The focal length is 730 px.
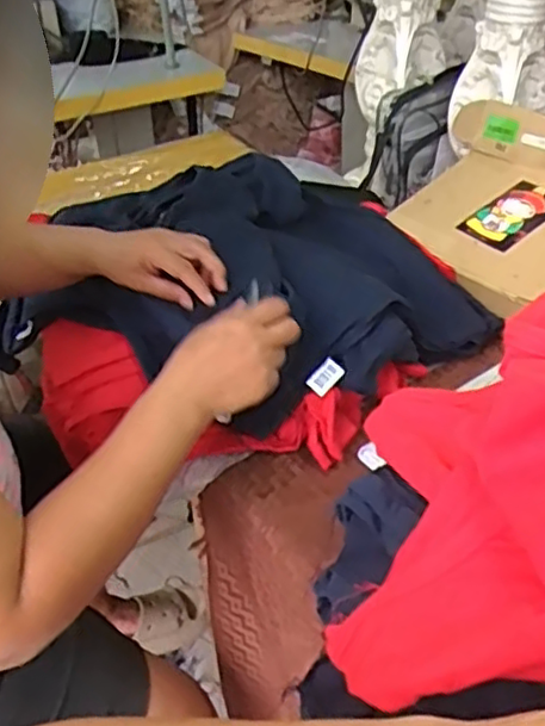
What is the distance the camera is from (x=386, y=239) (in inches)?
35.47

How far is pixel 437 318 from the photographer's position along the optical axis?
80.4 cm

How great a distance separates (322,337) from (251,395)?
0.390 feet

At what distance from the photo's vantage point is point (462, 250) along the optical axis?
2.873ft

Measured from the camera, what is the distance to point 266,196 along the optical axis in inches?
35.87

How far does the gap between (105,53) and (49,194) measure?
0.302 meters

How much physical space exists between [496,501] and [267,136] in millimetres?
1750

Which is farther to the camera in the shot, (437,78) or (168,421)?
(437,78)

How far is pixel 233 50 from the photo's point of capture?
1.747 meters

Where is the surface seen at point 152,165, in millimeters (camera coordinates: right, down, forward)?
(-225, -369, 1343)

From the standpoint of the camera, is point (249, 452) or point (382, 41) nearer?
point (249, 452)

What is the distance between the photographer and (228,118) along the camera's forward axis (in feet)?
6.145

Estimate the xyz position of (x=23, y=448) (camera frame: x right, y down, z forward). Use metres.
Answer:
(-0.333, 0.114, 0.985)

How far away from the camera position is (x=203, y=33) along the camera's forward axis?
1.743 meters

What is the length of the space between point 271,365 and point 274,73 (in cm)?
143.8

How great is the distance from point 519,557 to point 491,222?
0.612 m

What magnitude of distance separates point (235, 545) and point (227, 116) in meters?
1.419

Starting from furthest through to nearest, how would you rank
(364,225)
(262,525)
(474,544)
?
(364,225)
(262,525)
(474,544)

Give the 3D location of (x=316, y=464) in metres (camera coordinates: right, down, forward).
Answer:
(0.043, 0.097, 0.708)

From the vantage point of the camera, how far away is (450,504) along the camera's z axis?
0.401 meters

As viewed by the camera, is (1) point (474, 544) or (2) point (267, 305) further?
(2) point (267, 305)

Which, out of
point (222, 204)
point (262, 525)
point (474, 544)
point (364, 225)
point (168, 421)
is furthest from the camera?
point (364, 225)

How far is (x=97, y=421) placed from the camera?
723 mm
